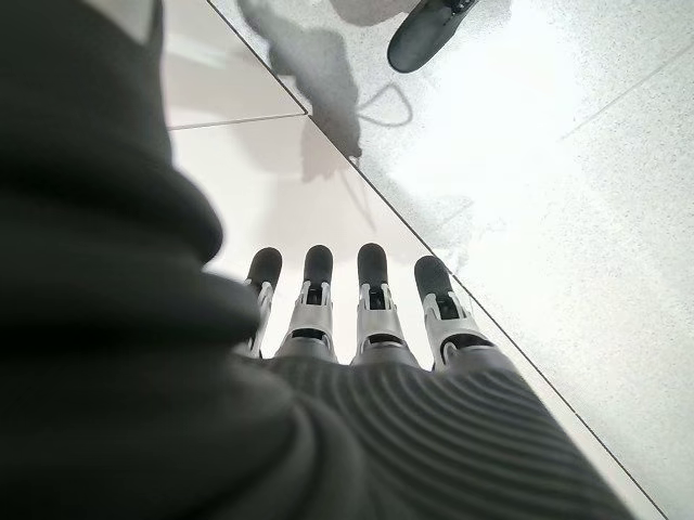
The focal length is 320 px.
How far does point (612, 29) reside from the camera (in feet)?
1.369

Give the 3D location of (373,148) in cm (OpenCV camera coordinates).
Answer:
(9.3, -20.0, 56.9)

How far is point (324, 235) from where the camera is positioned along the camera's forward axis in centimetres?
34.7

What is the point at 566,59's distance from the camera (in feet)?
1.467

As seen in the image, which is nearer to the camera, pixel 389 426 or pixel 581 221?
pixel 389 426

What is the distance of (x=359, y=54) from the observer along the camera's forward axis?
53.7cm

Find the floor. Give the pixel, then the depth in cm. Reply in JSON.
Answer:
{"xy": [565, 163], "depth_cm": 49.9}

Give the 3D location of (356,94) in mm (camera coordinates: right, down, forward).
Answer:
(60, -286, 552)

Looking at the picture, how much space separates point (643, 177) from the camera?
0.474 metres

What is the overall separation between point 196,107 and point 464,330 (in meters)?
0.325

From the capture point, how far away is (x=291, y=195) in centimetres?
34.6

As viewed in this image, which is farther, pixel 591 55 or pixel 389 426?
pixel 591 55

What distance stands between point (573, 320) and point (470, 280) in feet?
0.636

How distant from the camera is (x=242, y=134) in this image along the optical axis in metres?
0.348

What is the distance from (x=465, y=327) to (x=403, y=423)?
1.69 inches

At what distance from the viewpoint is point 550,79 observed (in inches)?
18.26

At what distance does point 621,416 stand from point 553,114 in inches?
23.33

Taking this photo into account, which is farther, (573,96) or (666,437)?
(666,437)
